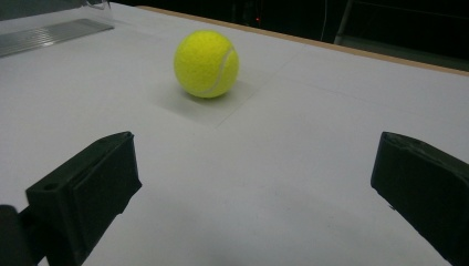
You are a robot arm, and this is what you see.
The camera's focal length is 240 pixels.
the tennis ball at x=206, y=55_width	6.1 cm
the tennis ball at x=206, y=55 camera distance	21.3 cm
